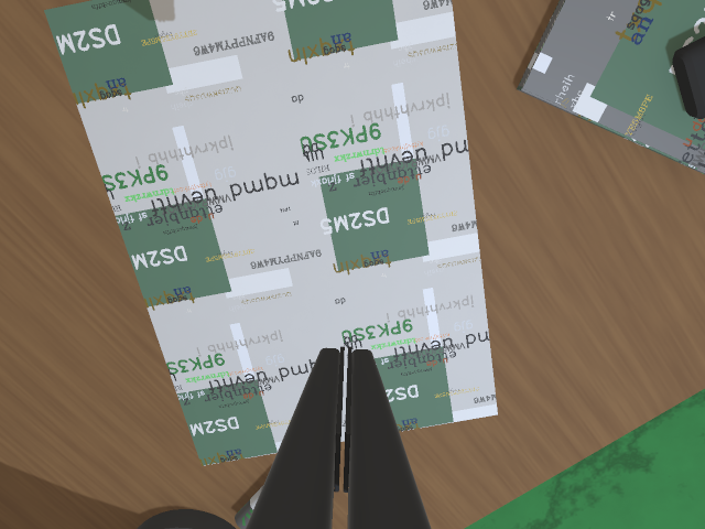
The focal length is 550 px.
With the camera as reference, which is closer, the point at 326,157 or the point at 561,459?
the point at 326,157

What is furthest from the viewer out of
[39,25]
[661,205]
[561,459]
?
[561,459]

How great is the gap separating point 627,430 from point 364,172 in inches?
10.32

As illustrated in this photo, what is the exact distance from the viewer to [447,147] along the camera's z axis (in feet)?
1.039

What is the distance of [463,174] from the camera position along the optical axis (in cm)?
32.3

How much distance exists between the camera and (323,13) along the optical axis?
0.291 m

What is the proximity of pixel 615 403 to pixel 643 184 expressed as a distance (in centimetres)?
15.3

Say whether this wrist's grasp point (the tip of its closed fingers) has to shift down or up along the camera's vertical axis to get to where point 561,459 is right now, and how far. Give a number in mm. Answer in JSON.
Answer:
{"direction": "down", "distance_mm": 114}

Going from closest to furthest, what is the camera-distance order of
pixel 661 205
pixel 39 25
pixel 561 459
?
pixel 39 25 < pixel 661 205 < pixel 561 459

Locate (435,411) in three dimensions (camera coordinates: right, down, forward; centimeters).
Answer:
(5.7, 10.1, 37.8)

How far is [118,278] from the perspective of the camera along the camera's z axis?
338 mm

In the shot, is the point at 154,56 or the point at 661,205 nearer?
the point at 154,56

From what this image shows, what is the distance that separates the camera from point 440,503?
0.406m

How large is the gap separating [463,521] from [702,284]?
0.236 m

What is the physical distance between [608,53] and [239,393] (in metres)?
0.300

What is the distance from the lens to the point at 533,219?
1.094 ft

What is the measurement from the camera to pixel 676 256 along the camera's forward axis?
344 millimetres

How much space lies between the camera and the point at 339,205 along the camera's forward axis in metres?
0.327

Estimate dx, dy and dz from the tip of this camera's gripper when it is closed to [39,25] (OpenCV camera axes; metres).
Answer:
(-0.163, -0.151, 0.157)

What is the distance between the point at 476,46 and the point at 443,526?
33.4cm

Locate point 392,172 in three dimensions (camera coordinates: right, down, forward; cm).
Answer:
(2.3, -5.4, 32.1)

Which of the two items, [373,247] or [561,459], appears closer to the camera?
[373,247]

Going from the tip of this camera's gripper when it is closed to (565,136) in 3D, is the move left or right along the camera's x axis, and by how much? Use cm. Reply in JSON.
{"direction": "right", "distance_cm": 12.4}

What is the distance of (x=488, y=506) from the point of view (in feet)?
1.340

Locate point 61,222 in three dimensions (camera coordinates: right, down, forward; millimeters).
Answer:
(-172, -25, 325)

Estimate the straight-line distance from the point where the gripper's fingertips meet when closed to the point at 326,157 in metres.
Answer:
0.204

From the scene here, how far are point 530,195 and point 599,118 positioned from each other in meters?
0.055
